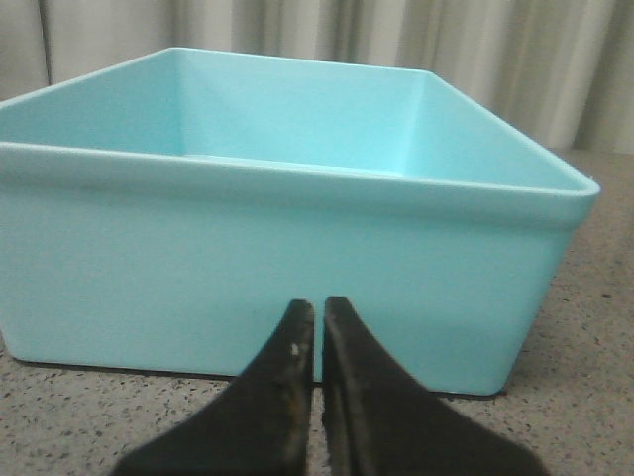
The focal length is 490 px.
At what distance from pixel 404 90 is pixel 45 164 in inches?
13.82

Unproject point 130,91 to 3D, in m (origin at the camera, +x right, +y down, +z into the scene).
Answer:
(-0.127, -0.086, 0.334)

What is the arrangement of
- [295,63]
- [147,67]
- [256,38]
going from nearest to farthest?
[147,67] → [295,63] → [256,38]

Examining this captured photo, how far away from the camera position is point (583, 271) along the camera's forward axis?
0.340m

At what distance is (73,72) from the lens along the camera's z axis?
617mm

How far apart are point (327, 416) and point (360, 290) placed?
86 mm

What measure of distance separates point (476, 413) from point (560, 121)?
55.6 centimetres

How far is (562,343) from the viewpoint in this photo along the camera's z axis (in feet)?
0.855

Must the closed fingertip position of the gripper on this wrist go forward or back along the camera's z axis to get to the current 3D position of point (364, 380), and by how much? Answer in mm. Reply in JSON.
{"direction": "back", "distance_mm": 39}

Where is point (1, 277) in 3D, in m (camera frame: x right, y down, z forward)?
(-0.119, 0.022, 0.186)

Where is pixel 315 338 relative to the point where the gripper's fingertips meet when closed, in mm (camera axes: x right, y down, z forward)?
(0, -11, -26)

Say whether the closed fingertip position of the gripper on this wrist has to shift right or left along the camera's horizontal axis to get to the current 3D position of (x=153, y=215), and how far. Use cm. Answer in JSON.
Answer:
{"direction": "left", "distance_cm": 5.7}

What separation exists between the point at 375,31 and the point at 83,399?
0.551 metres

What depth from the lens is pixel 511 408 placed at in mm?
214

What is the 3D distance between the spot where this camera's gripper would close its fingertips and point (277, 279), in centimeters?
6.9

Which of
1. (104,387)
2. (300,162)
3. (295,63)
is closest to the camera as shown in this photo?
(104,387)

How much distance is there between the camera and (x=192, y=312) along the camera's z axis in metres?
0.191

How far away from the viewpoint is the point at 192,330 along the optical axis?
19.5cm

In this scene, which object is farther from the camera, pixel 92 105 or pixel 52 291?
pixel 92 105

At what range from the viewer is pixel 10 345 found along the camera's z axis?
20.1 centimetres

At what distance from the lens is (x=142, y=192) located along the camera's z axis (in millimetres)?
169

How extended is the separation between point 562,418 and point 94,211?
8.15 inches

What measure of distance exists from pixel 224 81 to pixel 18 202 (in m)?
0.306

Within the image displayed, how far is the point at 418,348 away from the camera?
0.197 metres

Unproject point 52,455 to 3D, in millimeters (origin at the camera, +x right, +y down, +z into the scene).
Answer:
(-92, 82, 171)

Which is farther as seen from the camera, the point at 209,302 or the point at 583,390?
the point at 583,390

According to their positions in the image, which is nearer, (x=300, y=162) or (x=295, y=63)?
(x=295, y=63)
